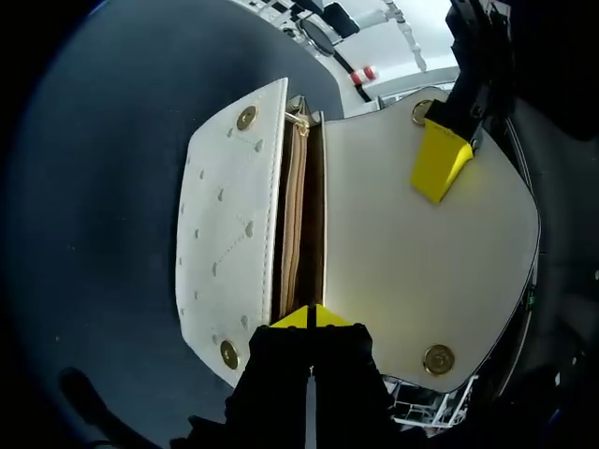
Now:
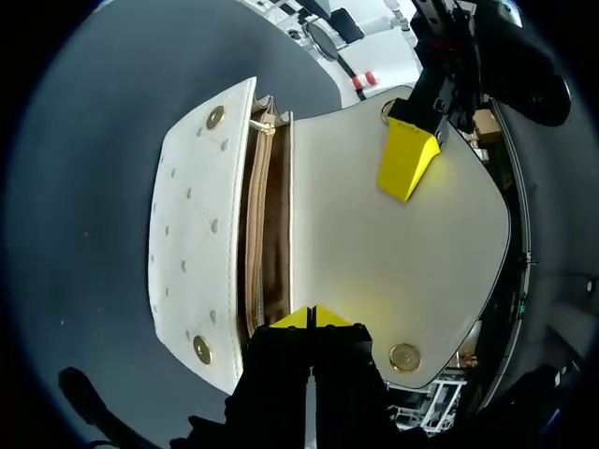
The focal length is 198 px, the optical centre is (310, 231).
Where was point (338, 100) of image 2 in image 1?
[338, 96]
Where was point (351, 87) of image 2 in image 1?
[350, 83]
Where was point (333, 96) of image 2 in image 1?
[334, 93]
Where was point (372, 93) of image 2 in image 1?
[371, 87]
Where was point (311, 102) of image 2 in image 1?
[308, 96]
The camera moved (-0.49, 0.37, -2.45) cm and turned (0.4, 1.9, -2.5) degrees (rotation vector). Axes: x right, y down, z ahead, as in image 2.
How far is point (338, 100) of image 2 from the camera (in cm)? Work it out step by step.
Same point in image 1: (338, 96)
Lens distortion: too large to triangulate
Depth ~ 51.1 cm
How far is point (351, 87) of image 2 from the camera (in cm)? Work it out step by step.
Same point in image 1: (350, 83)
Lens distortion: too large to triangulate
Depth ~ 260.6 cm
